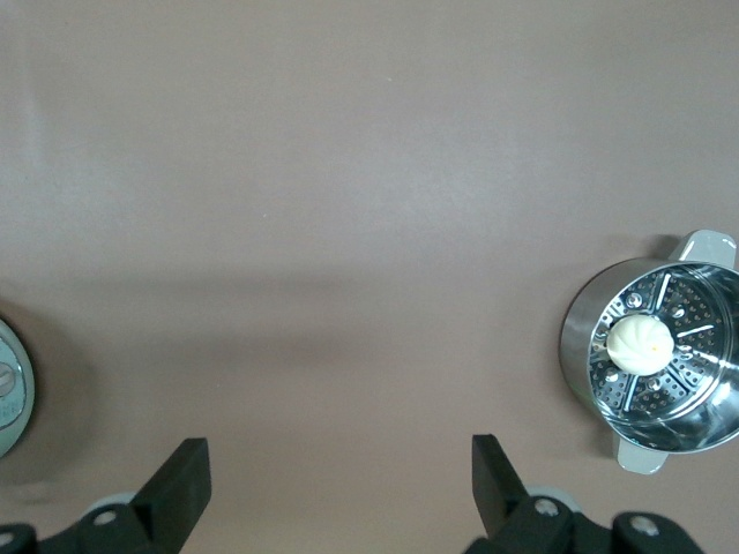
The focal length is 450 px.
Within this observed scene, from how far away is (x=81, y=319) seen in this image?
596 millimetres

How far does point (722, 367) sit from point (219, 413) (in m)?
0.670

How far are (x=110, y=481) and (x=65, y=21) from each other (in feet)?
2.006

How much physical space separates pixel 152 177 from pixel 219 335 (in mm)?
223

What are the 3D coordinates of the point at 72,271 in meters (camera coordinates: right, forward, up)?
(-0.399, 0.588, 0.009)

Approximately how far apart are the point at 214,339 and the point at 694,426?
640 millimetres

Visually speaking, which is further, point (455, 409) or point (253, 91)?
point (455, 409)

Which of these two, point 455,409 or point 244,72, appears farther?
point 455,409

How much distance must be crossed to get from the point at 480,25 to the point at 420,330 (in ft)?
1.291

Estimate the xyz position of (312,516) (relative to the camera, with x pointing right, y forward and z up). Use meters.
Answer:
(-0.086, 0.632, -0.339)

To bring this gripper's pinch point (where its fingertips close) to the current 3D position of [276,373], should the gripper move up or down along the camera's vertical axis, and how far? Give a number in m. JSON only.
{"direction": "down", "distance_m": 0.069}

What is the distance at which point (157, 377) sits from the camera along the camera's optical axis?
1.990 ft

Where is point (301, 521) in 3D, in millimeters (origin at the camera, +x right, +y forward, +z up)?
(-100, 633, -346)

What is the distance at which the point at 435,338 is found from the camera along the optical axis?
60.1 cm

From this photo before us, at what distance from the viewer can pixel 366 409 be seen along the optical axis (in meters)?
0.613

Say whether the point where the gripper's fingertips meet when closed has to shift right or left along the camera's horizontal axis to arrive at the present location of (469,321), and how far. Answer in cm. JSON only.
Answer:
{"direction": "right", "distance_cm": 14.1}

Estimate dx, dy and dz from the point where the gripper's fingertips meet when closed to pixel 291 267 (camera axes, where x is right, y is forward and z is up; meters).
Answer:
(-0.096, 0.425, 0.075)

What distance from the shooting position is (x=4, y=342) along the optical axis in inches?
21.52

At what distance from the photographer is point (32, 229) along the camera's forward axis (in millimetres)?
581

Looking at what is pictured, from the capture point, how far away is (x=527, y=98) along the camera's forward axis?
56.3 cm

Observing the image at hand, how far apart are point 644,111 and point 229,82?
529mm

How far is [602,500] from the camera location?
63.2cm

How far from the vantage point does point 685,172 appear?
575 mm

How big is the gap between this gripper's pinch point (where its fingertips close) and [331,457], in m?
0.497
